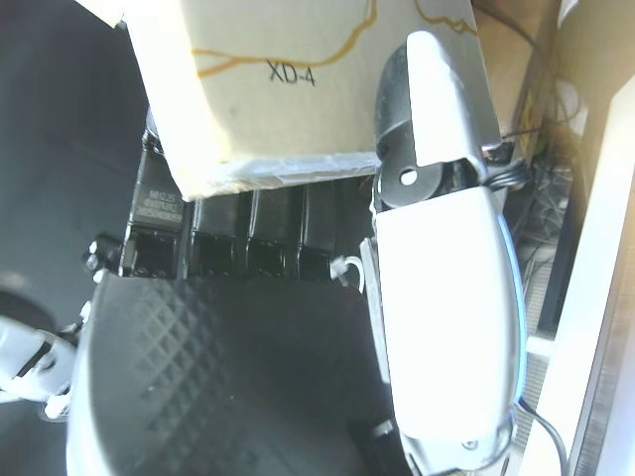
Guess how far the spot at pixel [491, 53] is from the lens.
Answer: 611 mm.
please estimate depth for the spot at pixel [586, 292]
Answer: 583 mm.
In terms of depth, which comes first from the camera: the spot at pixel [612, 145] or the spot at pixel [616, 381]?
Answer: The spot at pixel [616, 381].
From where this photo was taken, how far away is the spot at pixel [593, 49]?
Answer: 610 mm.
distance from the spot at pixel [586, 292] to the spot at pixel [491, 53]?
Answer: 477 mm.
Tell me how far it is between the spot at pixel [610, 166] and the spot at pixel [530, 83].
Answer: 232 mm.
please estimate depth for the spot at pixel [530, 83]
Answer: 582 mm.
